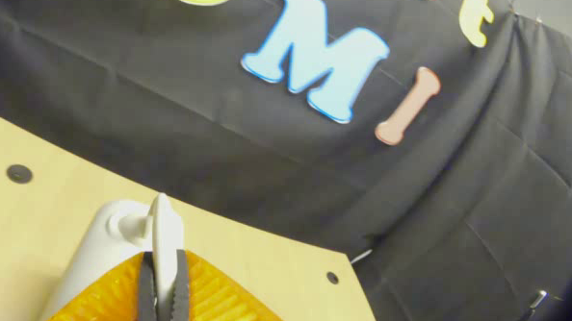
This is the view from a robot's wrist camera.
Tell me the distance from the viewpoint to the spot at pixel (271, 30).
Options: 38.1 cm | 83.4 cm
83.4 cm
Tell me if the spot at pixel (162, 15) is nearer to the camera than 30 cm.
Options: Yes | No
No
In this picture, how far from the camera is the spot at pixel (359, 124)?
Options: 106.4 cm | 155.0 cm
106.4 cm
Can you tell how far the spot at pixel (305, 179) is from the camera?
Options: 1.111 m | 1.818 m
1.111 m
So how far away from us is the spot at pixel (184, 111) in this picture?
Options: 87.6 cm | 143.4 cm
87.6 cm
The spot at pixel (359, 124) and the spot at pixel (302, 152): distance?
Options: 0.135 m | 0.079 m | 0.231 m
0.231 m
